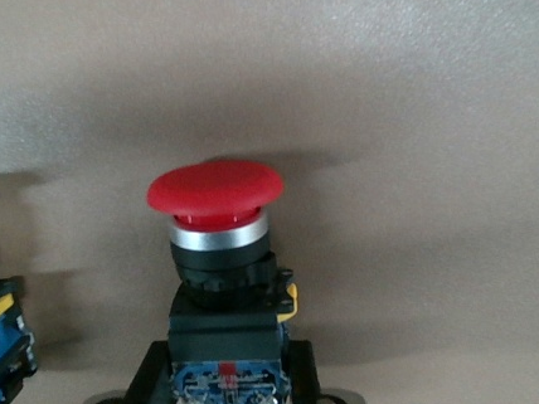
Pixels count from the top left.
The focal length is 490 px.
[INFO] length estimate for the red button: 3.8 centimeters
[INFO] the red button distance from viewpoint: 13.5 centimeters
